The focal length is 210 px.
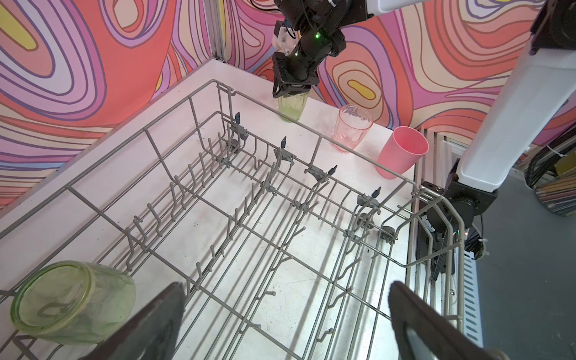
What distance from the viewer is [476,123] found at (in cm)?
58.4

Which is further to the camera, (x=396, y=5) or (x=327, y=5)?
(x=327, y=5)

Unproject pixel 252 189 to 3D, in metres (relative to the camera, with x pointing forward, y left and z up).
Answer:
(0.430, 0.074, -0.018)

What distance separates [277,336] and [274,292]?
56mm

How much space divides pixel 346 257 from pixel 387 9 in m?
0.38

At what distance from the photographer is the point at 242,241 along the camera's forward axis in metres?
0.40

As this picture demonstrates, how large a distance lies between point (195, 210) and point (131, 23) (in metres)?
0.44

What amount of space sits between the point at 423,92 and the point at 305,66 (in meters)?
0.39

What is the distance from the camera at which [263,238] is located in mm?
372

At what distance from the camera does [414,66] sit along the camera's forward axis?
21.58 inches

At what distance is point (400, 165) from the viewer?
0.48m

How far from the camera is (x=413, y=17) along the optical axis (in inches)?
18.90

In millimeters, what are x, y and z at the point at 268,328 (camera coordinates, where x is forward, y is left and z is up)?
(331, 31, -216)

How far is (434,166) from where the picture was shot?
1.867 feet

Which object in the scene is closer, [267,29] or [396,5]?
[396,5]

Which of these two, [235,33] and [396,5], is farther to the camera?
[235,33]

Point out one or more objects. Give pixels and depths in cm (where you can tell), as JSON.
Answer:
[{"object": "translucent pink tumbler", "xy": [353, 127]}, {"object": "grey wire dish rack", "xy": [145, 132]}, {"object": "opaque pink cup", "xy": [402, 151], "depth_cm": 44.7}]

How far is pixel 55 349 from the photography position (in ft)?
0.93
